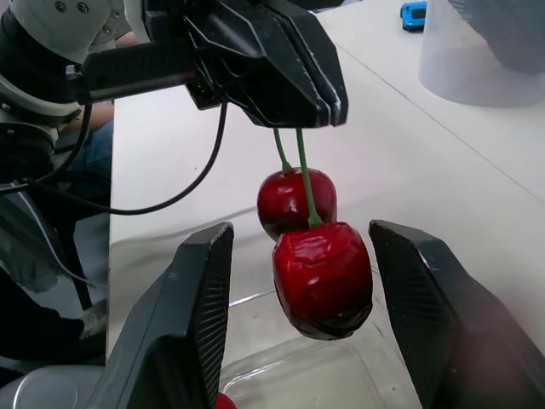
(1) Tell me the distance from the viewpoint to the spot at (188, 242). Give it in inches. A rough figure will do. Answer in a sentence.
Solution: The z-distance from the camera to the spot at (188, 242) is 4 in.
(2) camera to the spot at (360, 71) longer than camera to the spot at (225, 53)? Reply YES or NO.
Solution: YES
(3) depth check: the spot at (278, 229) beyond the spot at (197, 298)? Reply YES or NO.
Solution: YES
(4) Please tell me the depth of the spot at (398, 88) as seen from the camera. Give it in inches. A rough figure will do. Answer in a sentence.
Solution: The distance from the camera to the spot at (398, 88) comes out to 18 in.
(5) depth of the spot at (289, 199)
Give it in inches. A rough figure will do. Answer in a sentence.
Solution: In this image, the depth of the spot at (289, 199) is roughly 4 in.
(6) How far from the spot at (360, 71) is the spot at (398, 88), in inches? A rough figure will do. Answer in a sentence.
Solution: Measured point to point, the spot at (398, 88) and the spot at (360, 71) are 3 in apart.
